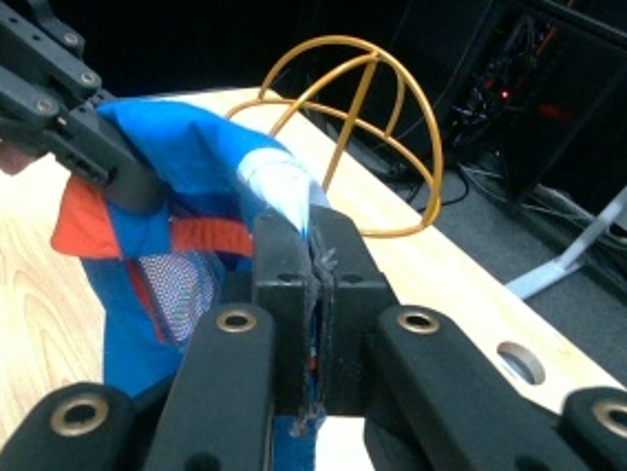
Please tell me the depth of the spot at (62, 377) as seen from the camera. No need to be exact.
13 inches
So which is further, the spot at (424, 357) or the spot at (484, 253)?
The spot at (484, 253)
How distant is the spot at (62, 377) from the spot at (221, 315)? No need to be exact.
13 inches
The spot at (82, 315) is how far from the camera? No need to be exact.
15 inches
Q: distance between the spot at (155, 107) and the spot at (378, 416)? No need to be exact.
5 inches
